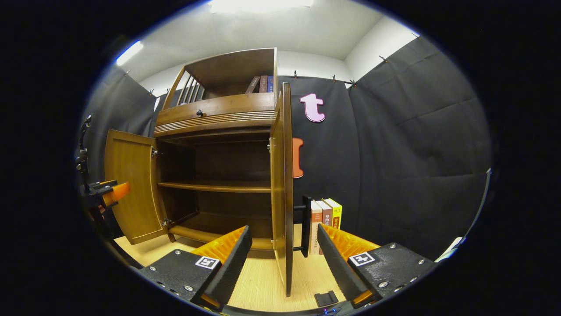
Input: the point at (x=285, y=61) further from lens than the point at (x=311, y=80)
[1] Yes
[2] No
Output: 1
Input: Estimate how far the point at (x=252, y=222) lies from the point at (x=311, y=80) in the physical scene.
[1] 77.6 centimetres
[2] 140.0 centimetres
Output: 2
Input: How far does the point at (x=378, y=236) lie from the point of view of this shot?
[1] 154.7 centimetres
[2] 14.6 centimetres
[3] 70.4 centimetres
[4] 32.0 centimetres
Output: 3
